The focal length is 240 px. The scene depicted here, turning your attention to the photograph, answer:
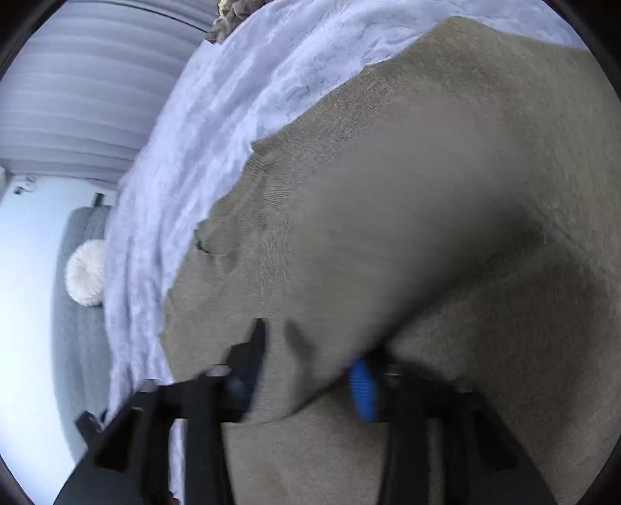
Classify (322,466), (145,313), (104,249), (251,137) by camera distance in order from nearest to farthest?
(322,466), (251,137), (145,313), (104,249)

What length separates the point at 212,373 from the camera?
0.08m

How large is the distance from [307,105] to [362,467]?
0.23m

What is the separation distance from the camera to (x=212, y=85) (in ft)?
1.04

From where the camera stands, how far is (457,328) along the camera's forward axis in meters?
0.08

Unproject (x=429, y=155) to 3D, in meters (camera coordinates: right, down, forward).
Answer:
(0.051, -0.045, 0.081)

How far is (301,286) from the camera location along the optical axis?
0.13 metres

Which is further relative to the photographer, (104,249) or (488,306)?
(104,249)

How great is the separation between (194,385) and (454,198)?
0.12 m

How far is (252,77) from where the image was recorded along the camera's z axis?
0.663ft

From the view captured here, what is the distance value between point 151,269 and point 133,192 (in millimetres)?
846

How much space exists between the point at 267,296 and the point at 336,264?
5.9 cm

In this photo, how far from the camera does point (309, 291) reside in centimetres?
12.4

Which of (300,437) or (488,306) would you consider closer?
(488,306)

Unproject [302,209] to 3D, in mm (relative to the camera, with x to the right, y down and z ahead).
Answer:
(-1, -32, 134)

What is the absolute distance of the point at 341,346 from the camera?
10.8 centimetres

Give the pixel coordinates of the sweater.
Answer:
(388, 202)

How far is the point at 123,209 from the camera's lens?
929 mm
